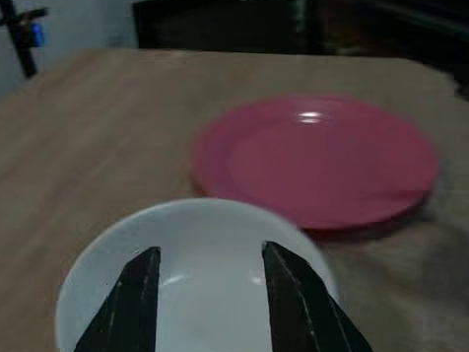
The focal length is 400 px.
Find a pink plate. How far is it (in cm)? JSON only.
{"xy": [312, 158], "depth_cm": 35.4}
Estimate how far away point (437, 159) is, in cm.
32.7
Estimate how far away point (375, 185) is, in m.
0.309
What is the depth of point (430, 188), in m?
0.296
